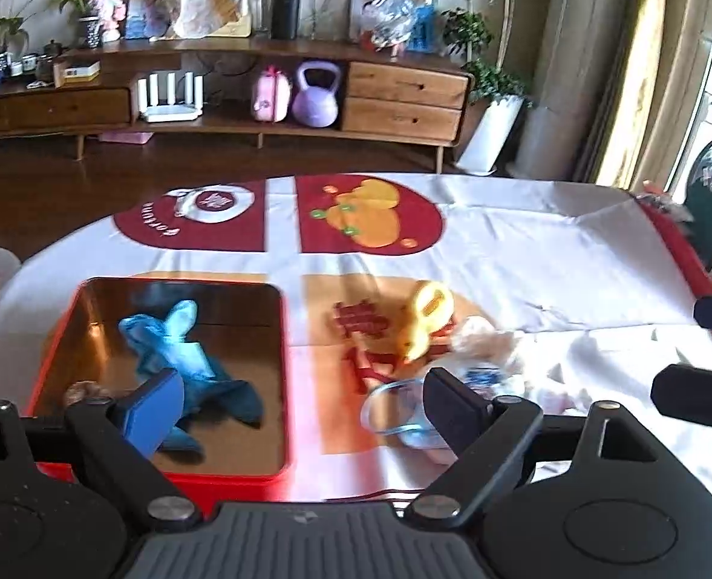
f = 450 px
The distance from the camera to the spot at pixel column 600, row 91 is 166 cm.
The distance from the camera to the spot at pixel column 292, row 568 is 5 cm.
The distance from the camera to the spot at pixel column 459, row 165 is 199 cm.
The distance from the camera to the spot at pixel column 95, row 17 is 137 cm.
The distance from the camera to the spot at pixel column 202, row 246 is 51 cm.
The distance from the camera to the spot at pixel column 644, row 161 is 168 cm.
